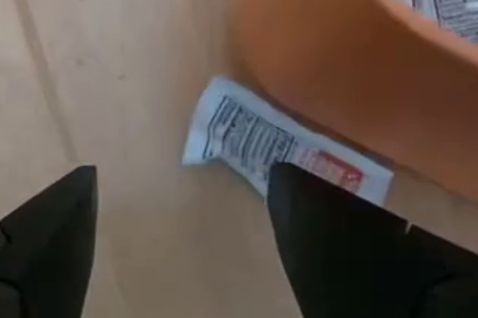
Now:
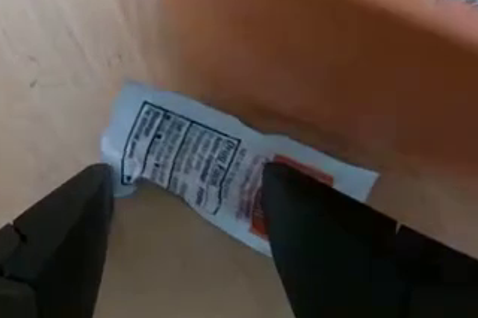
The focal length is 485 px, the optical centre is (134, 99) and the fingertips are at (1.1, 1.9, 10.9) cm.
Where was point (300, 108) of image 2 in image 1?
[334, 113]
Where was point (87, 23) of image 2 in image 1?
[165, 28]
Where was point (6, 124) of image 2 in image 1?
[98, 104]
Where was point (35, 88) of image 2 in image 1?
[123, 78]
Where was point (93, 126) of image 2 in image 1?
[169, 112]
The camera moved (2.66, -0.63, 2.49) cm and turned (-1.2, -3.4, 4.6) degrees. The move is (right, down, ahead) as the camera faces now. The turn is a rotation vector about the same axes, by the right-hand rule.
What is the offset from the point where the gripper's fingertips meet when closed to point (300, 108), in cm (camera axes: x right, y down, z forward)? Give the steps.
Same point in image 1: (334, 113)
Lens distortion: small
With the camera's turn undone = (334, 113) rotated by (1.2, 3.4, -4.6) degrees = (369, 85)
Disparity in x = 369 − 300 = 69 px
Pixels from centre = 369 − 134 = 235 px
Depth = (focal length × move right − pixels from centre × move ahead) ÷ disparity = (485 × 2.66 − 235 × 2.49) ÷ 69 = (1290.1 − 585.15) ÷ 69 = 704.95 ÷ 69 = 10.2 cm
Right of the camera = (x − centre x) × depth ÷ focal length = (300 − 134) × 10.2 ÷ 485 = 3.5 cm
Down from the camera = (y − centre y) × depth ÷ focal length = (108 − 99) × 10.2 ÷ 485 = 0.2 cm
From the fingertips = (right, down, depth) − fingertips = (3.5, 0.2, 10.2) − (1.1, 1.9, 10.9) = (2.4, -1.7, -0.7) cm
Between the fingers? no
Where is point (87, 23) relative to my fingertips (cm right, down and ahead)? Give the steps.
Same point in image 1: (165, 28)
Lens distortion: small
With the camera's turn undone = (165, 28) rotated by (1.2, 3.4, -4.6) degrees = (188, 14)
Disparity in x = 188 − 87 = 101 px
Pixels from centre = 188 − 134 = 54 px
Depth = (focal length × move right − pixels from centre × move ahead) ÷ disparity = (485 × 2.66 − 54 × 2.49) ÷ 101 = (1290.1 − 134.46) ÷ 101 = 1155.64 ÷ 101 = 11.4 cm
Right of the camera = (x − centre x) × depth ÷ focal length = (87 − 134) × 11.4 ÷ 485 = -1.1 cm
Down from the camera = (y − centre y) × depth ÷ focal length = (23 − 99) × 11.4 ÷ 485 = -1.8 cm
From the fingertips = (right, down, depth) − fingertips = (-1.1, -1.8, 11.4) − (1.1, 1.9, 10.9) = (-2.2, -3.7, 0.5) cm
Between the fingers? no
